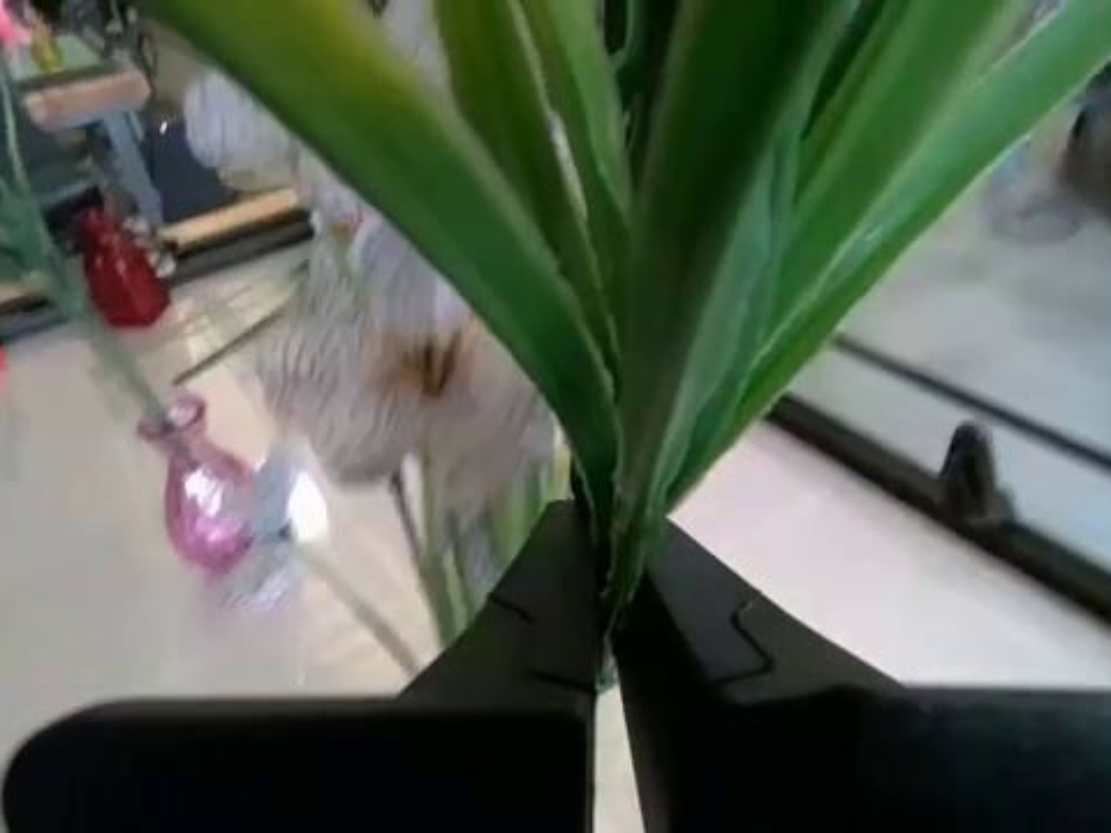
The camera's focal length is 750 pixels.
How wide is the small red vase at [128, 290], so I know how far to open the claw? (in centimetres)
6.2 centimetres
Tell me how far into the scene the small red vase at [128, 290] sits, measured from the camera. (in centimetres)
72.5 centimetres
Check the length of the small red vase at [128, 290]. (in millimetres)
122 millimetres
